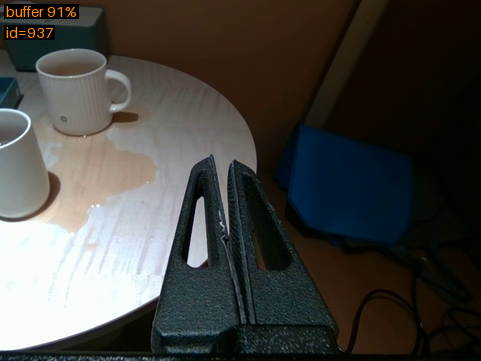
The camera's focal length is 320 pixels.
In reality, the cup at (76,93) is 11.4 centimeters wide.
